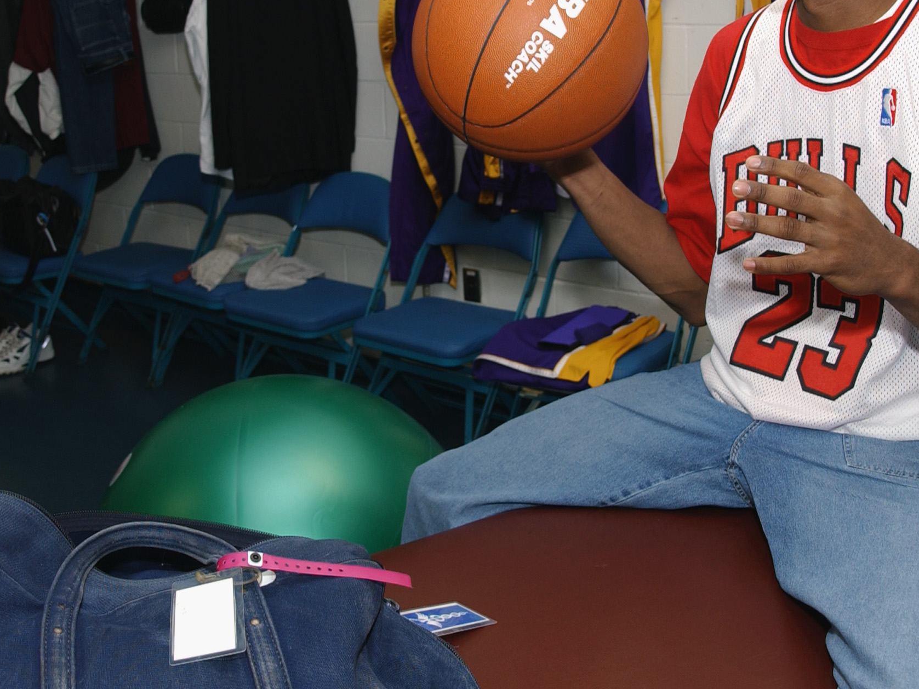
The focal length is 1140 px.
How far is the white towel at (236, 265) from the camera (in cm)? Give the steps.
Edges: (198, 284), (261, 237)
True size ≈ 29.9 cm
Size in the image = √((261 − 198)² + (284 − 237)²) = 79 px
Depth = focal length × true size / size in the image = 1140 × 29.9 / 79 = 431.5 cm
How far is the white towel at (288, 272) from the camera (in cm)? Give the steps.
Edges: (247, 272), (323, 272)
True size ≈ 28.0 cm
Size in the image = 323 − 247 = 76 px
Depth = focal length × true size / size in the image = 1140 × 28.0 / 76 = 420.0 cm
